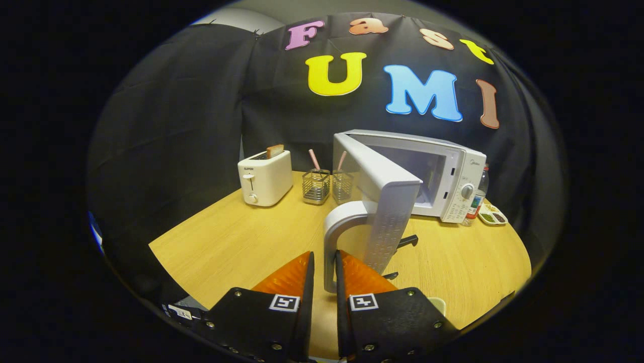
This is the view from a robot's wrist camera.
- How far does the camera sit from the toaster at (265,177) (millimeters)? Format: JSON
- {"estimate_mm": 460}
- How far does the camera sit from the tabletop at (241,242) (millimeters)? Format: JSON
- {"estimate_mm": 343}
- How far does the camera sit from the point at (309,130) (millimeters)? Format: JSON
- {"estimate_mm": 774}
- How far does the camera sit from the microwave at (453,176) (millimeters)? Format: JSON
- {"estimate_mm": 336}
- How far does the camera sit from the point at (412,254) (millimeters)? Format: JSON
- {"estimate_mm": 294}
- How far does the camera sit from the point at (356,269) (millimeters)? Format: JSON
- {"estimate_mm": 109}
